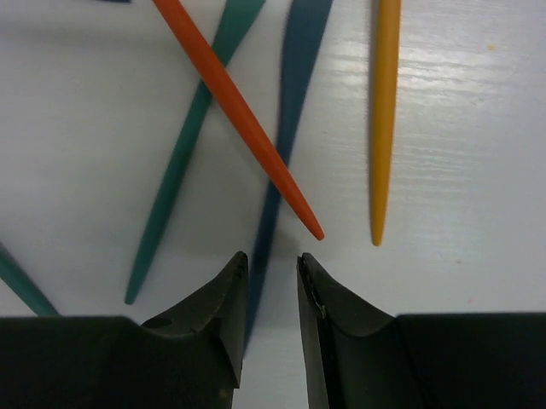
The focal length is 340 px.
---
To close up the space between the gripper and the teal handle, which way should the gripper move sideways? left
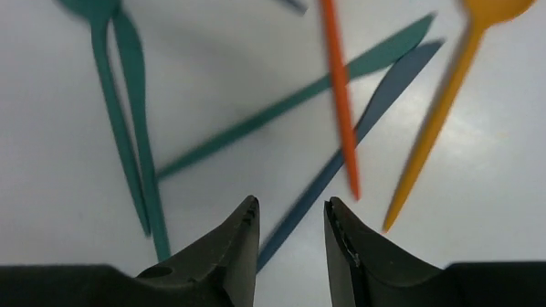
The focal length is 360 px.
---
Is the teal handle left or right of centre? left
